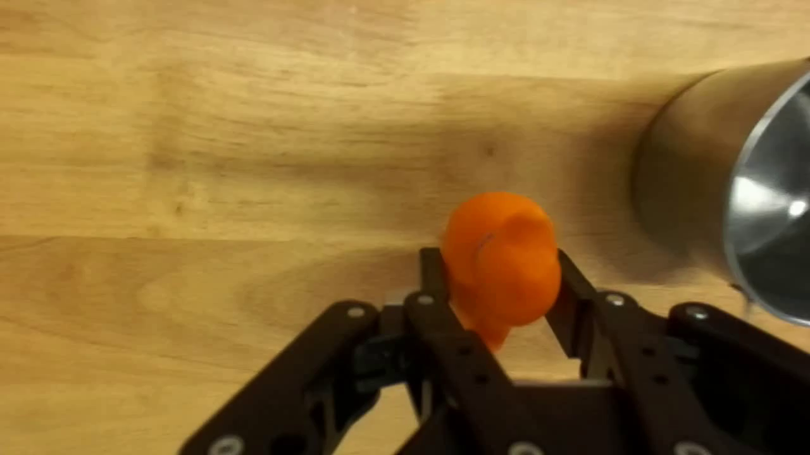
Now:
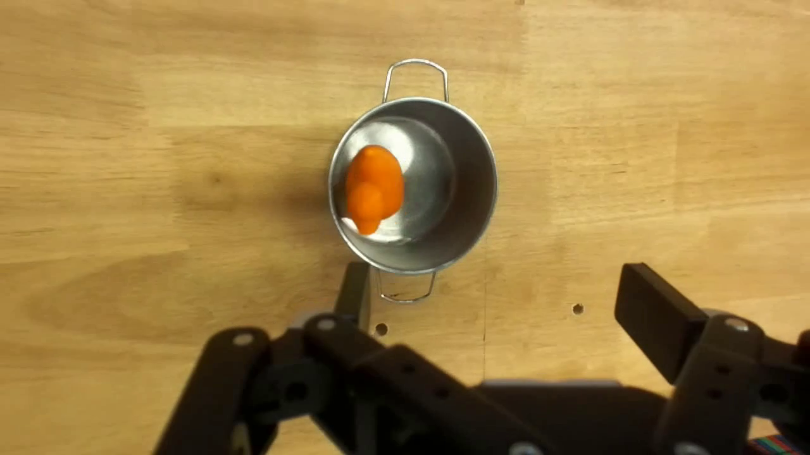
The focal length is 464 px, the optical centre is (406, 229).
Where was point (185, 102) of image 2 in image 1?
[468, 38]
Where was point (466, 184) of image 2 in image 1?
out of view
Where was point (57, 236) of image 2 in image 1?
[285, 211]
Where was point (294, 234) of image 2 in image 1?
[576, 235]
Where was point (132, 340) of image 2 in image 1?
hidden
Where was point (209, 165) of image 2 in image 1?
[483, 131]
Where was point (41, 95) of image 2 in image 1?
[290, 19]
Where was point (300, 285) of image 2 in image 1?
hidden
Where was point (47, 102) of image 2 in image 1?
[296, 30]
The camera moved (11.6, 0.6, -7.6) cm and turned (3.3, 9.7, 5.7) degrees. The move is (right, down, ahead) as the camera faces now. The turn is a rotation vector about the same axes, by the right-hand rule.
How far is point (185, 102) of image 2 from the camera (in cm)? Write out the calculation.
In image 1: (468, 38)
Lens distortion: small
With the camera's turn undone = (468, 38) rotated by (-3.3, -9.7, -5.7) degrees = (371, 68)
Shift in x = 371 − 185 = 186 px
Pixels from centre = 371 − 406 = -35 px
Depth = (focal length × move right − pixels from centre × move ahead) ÷ shift = (464 × 11.6 − (-35) × (-7.6)) ÷ 186 = (5382.4 − 266) ÷ 186 = 5116.4 ÷ 186 = 27.5 cm
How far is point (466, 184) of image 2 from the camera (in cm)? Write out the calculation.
In image 1: out of view, so can't triangulate
Depth by eye ≈ 30.2 cm
